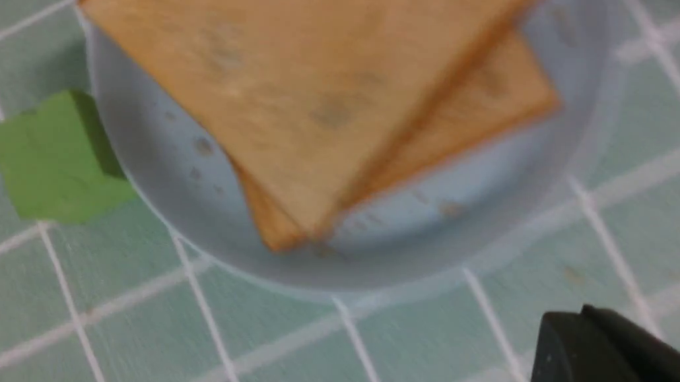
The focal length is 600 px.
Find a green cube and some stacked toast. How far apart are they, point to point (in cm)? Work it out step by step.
Green cube: at (53, 154), depth ≈ 21.2 cm
Stacked toast: at (317, 63), depth ≈ 19.8 cm
Offset across the image ≈ 9.9 cm
Depth offset = 21.2 - 19.8 = 1.4 cm
Straight-line distance = √(offset across the image² + depth offset²) = √(9.9² + 1.4²) = 10.0 cm
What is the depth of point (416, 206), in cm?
21.8
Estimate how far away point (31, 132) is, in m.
0.214
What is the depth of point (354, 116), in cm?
19.6
